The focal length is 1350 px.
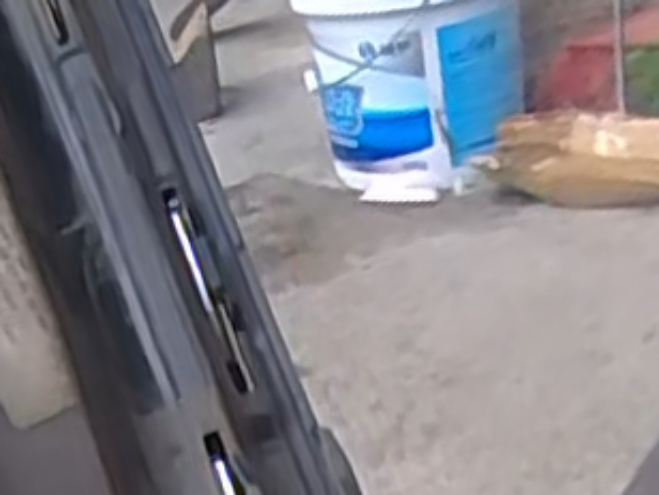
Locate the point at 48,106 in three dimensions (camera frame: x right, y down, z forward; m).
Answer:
(-0.050, -0.025, 0.239)

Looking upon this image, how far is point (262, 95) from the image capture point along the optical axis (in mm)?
2130

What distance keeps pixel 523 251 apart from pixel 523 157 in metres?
0.134

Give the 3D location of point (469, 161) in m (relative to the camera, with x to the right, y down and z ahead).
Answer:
(0.154, -0.095, 1.529)

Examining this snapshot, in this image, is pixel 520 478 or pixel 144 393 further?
pixel 520 478

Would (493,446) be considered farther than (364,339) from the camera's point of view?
No

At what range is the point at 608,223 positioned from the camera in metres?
1.401

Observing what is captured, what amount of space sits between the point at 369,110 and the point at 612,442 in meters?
0.637

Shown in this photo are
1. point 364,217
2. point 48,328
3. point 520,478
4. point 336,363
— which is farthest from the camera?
point 364,217

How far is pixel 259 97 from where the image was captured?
212.8 centimetres

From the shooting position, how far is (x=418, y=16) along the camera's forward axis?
148.5cm

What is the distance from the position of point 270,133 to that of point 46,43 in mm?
1650

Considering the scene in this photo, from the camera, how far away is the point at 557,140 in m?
1.437

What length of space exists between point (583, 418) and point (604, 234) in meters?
0.368

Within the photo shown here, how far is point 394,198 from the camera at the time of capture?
5.097 ft

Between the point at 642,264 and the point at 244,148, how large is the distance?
0.706m

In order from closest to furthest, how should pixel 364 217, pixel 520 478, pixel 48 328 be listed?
pixel 48 328 < pixel 520 478 < pixel 364 217

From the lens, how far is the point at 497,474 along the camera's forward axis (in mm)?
974

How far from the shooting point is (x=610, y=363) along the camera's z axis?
3.707 ft

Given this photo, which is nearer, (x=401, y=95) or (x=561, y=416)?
(x=561, y=416)

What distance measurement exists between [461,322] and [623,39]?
565 mm

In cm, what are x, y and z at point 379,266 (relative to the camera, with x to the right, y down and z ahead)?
(4.9, 1.9, 136.7)

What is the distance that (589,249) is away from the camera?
133.7 cm
